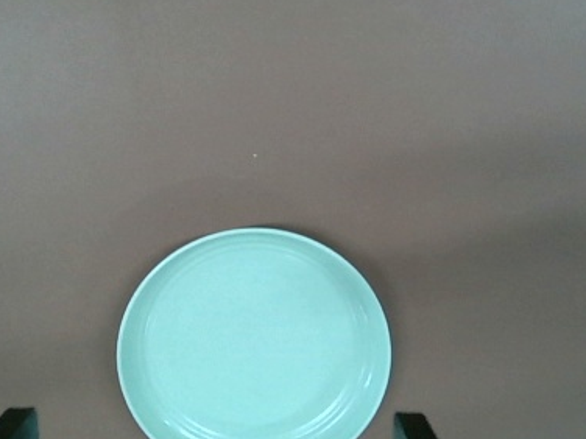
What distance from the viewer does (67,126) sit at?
414 millimetres

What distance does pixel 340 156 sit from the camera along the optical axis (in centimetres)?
43.0

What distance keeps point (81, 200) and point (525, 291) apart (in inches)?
13.18

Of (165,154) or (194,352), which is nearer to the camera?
(165,154)

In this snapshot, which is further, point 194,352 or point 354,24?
point 194,352

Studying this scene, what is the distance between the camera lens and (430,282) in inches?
17.95

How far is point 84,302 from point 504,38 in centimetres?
35.4

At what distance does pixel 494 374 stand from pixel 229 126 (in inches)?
10.94

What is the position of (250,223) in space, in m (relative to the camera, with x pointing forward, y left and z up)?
(0.438, 0.032, -0.003)

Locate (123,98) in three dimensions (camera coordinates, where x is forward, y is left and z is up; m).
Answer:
(0.412, 0.118, 0.084)

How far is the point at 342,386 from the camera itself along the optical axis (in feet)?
1.52

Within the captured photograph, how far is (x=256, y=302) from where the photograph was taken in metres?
0.45

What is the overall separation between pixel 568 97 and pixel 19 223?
40.1 centimetres

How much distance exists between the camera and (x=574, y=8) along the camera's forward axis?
0.41 m

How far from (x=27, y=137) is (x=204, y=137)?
0.12 metres

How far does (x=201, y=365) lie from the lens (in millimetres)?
457

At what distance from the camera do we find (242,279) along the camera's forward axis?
1.456 feet

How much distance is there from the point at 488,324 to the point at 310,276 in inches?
5.57

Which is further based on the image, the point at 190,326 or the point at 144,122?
the point at 190,326

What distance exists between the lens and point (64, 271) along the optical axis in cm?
43.8

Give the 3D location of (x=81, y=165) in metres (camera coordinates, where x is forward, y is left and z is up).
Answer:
(0.421, 0.150, 0.038)
